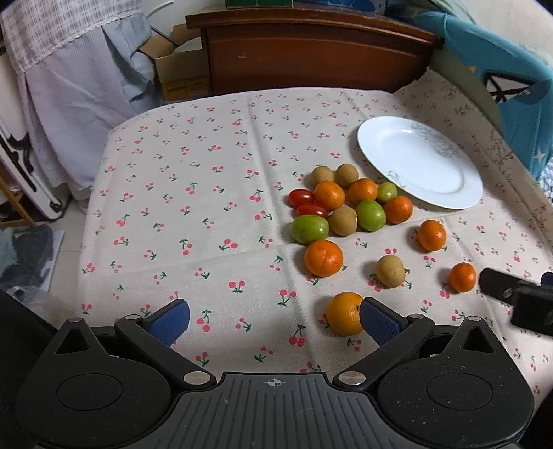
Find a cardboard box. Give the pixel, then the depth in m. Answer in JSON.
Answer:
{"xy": [179, 74], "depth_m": 0.544}

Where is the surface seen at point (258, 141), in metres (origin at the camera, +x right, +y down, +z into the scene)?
(-0.024, -0.113, 0.348)

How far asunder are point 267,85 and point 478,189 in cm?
42.0

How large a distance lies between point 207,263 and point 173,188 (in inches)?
4.47

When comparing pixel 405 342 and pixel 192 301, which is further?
pixel 192 301

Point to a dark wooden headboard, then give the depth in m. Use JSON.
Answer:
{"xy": [310, 56], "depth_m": 0.429}

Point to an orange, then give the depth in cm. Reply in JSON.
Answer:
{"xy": [344, 313], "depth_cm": 18.4}

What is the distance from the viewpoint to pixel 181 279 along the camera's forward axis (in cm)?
22.2

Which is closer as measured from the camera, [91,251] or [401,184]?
[91,251]

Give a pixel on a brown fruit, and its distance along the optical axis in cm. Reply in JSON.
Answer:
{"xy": [390, 271], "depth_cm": 20.9}

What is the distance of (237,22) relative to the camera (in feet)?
1.170

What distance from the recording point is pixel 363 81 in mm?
470

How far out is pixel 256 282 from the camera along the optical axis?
22.4 centimetres

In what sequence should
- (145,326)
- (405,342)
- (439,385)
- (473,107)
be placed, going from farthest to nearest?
(473,107) → (145,326) → (405,342) → (439,385)

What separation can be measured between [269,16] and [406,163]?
33.3cm

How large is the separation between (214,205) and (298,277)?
11.9 cm

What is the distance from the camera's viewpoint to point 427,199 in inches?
10.82

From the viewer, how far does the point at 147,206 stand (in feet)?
0.902

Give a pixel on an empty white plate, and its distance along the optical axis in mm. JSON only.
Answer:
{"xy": [420, 163], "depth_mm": 333}

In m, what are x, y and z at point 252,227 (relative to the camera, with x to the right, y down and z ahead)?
(-0.024, 0.003, 0.261)

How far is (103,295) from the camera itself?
0.679 ft

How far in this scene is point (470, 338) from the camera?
7.3cm
